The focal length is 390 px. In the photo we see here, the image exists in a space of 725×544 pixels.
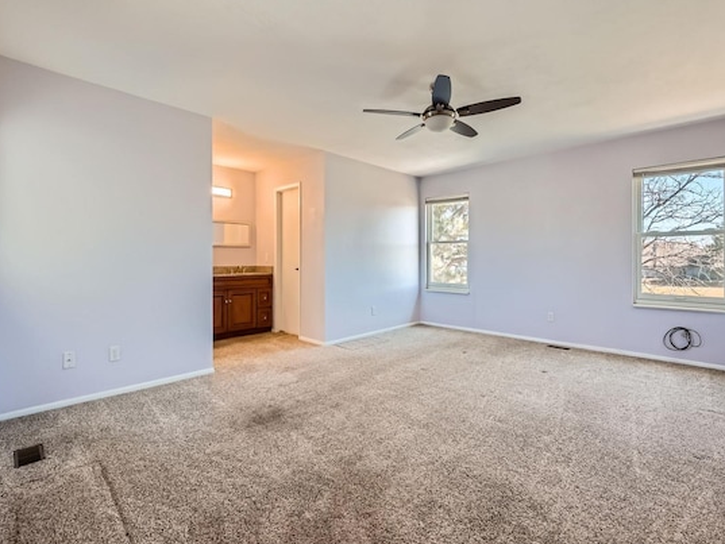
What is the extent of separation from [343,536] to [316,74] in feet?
9.22

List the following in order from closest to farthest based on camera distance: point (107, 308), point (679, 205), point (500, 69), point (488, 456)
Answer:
point (488, 456) → point (500, 69) → point (107, 308) → point (679, 205)

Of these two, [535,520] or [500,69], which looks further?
[500,69]

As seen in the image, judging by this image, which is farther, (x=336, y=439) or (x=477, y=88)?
(x=477, y=88)

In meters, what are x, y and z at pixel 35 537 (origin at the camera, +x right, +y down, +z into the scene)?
(-1.31, 1.07, 1.69)

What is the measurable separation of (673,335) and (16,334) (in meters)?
5.77

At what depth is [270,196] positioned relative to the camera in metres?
5.86

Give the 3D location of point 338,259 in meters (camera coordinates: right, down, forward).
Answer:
(-0.30, -0.17, 5.10)

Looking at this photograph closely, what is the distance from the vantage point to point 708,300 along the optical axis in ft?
12.4

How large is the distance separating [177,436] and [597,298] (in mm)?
4426

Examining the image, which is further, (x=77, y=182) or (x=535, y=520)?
(x=77, y=182)

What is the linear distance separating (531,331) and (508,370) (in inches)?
59.7

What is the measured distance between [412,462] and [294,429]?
2.76 ft

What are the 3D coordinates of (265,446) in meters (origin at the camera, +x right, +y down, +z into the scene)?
(-0.57, 1.03, 2.40)

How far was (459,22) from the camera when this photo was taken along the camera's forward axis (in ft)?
7.12

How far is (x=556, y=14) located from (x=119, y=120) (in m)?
3.27

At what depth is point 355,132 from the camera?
13.6 ft

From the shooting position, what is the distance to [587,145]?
4439 mm

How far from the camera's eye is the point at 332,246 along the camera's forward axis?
5032mm

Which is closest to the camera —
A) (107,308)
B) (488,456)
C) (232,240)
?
(488,456)

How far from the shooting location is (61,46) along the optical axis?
2.60 m

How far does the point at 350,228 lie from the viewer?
5.26m

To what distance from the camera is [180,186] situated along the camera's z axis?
3605mm
